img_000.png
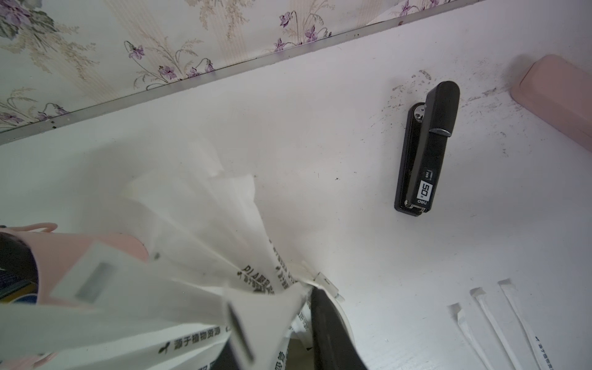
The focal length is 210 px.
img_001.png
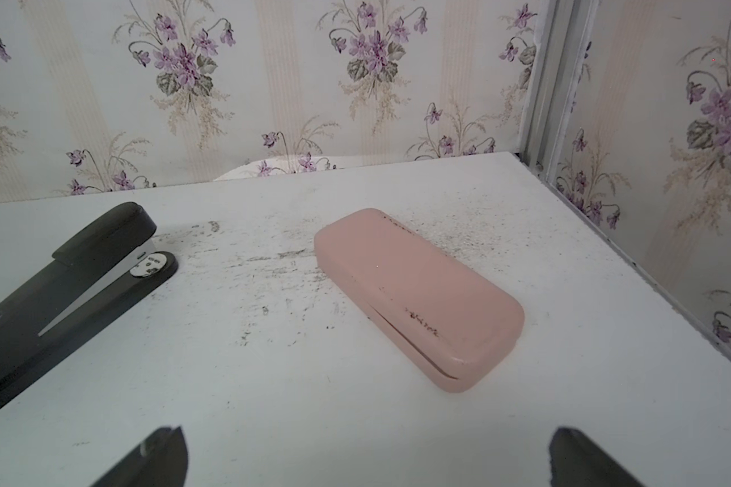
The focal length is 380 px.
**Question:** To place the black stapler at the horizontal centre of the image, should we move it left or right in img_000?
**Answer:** Left

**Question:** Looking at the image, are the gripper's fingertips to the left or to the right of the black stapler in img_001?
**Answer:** Right

